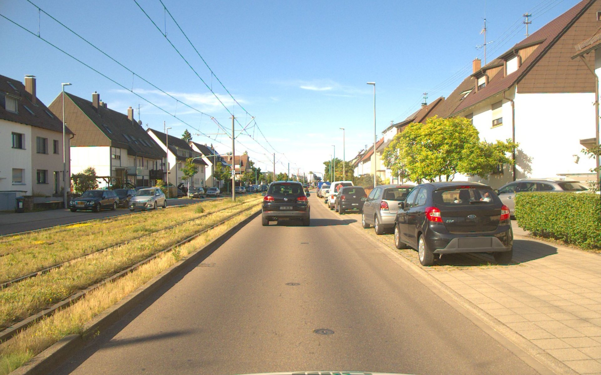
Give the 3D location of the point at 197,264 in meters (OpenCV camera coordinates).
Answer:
(-2.07, 1.47, 9.72)

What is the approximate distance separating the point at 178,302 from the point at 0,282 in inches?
132

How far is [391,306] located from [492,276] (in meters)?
2.63

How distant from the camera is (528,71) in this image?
2730cm

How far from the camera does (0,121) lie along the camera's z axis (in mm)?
38920

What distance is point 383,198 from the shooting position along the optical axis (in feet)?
49.8

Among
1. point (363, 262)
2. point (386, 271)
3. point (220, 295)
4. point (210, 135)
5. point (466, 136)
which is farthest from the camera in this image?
point (210, 135)

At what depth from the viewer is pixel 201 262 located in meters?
10.0

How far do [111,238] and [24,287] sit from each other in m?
6.56

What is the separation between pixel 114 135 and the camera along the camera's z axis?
6472 centimetres

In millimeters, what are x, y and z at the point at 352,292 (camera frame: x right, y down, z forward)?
(676, 1481, 7278)

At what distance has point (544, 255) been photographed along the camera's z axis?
981cm

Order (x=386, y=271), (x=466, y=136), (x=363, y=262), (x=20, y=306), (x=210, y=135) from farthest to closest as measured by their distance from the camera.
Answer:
(x=210, y=135)
(x=466, y=136)
(x=363, y=262)
(x=386, y=271)
(x=20, y=306)

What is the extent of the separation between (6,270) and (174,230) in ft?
25.3

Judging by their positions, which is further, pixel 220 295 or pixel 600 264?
pixel 600 264

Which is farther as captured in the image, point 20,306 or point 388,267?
point 388,267

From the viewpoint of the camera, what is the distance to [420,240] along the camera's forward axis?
31.9 feet

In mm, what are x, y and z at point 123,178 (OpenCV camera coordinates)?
(-22765, -657, 63323)

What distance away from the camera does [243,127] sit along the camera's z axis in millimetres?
43351

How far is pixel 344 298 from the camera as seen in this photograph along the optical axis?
22.5 feet

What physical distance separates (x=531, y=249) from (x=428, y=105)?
53.9m

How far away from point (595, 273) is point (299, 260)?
5.25 meters

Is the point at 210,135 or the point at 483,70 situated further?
the point at 210,135
